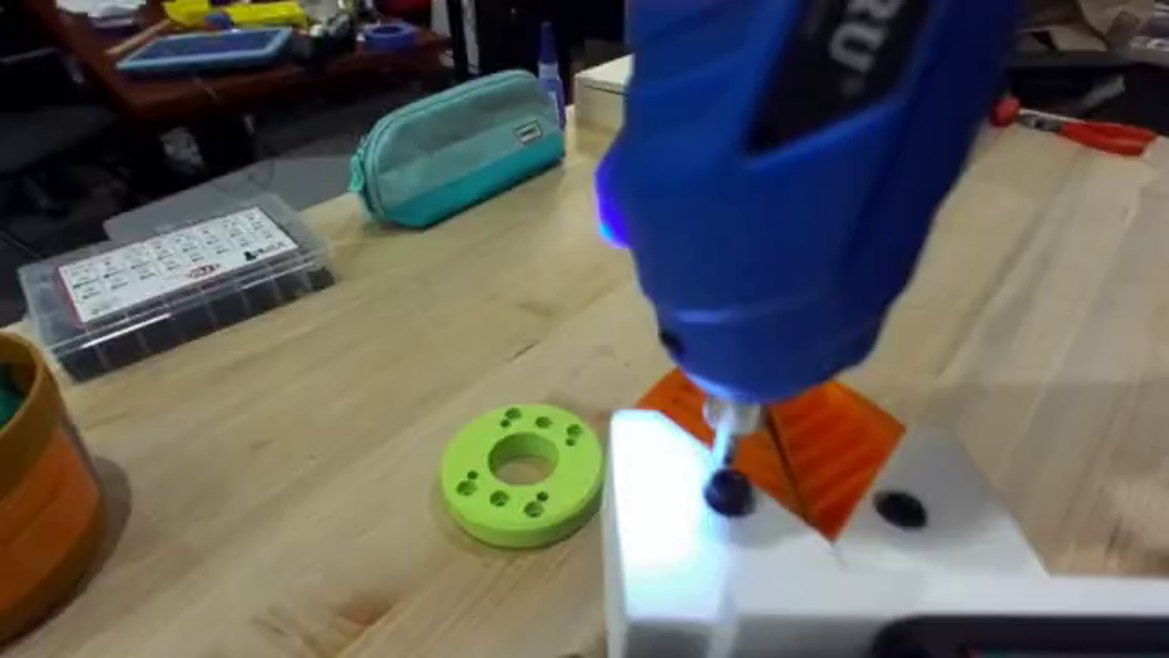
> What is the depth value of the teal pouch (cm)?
About 62.6 cm from the camera.
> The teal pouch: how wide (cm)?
Approximately 10.4 cm.
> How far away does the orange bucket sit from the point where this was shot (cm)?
I'd estimate 29.1 cm.
